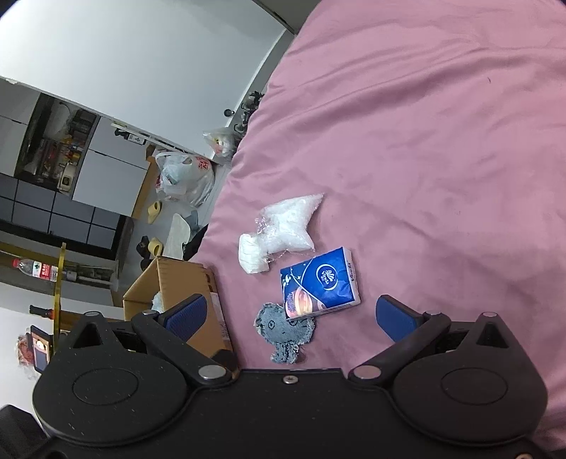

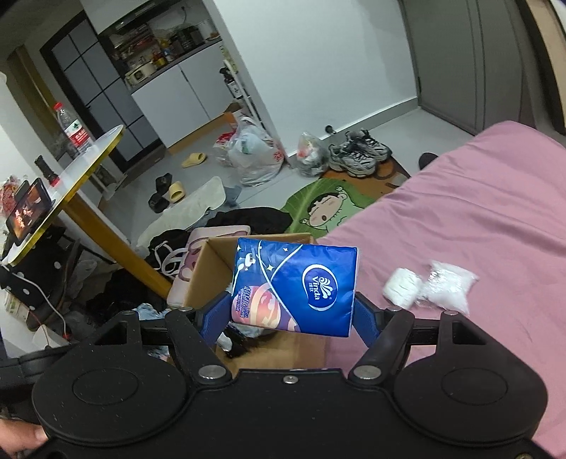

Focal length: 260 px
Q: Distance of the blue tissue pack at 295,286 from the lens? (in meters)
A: 0.128 meters
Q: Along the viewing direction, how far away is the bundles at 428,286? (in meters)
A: 0.281 meters
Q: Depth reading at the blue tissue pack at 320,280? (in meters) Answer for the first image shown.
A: 0.228 meters
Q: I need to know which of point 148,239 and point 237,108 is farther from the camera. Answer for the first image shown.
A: point 148,239
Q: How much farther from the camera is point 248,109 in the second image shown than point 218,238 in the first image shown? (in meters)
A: 0.984 meters
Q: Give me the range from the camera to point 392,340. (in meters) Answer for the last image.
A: 0.072 meters
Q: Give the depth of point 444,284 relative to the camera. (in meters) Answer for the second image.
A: 0.269 meters
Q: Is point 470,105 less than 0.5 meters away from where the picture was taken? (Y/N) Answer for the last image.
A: N
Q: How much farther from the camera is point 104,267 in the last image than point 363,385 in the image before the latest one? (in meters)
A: 1.068 meters
